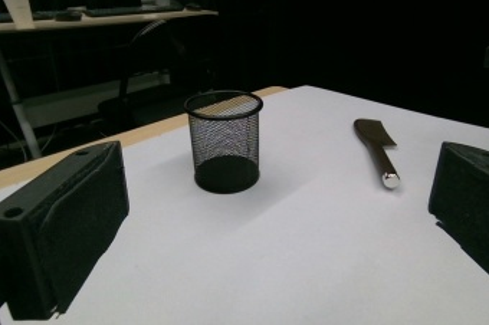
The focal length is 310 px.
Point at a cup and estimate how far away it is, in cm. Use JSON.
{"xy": [230, 166], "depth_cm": 35.4}
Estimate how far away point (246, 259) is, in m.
0.283
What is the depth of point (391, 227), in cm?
31.7
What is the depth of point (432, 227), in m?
0.316
